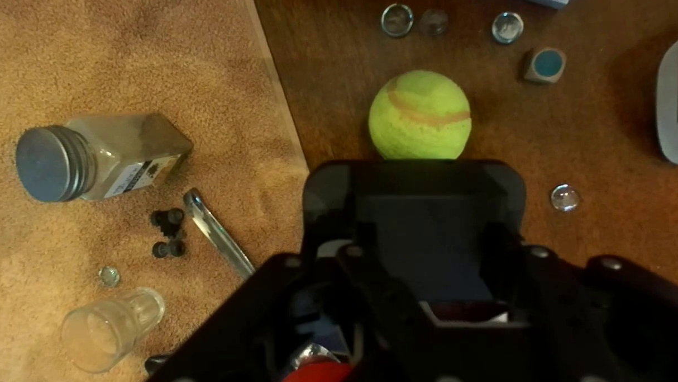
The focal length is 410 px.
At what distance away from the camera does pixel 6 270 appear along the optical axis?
38.9 centimetres

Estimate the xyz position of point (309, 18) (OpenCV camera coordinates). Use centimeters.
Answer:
(-2.1, -12.3, 29.3)

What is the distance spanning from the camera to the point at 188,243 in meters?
0.342

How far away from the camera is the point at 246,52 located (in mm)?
302

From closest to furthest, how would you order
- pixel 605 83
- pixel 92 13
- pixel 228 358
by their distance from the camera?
pixel 228 358, pixel 605 83, pixel 92 13

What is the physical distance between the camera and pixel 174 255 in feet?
1.071

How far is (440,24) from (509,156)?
0.336 feet

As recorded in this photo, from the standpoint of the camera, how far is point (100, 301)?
1.024ft

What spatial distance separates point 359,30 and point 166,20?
0.146m

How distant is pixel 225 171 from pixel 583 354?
0.286 meters

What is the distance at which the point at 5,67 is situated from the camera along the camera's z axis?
1.122 feet

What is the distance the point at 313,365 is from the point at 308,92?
0.647 feet

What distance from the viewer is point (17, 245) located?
0.381m

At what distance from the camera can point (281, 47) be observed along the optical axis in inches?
11.85

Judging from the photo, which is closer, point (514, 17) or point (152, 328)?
point (514, 17)

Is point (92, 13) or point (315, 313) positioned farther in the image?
point (92, 13)

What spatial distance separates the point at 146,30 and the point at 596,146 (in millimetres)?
336

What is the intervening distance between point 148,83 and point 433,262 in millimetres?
274

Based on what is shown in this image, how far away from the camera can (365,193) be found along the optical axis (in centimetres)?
14.9

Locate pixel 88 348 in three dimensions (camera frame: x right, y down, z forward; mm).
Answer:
(-183, 115, 304)

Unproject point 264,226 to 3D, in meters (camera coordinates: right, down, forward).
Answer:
(-0.059, 0.028, 0.326)

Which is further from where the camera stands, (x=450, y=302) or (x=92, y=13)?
(x=92, y=13)

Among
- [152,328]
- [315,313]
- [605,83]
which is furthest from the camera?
[152,328]
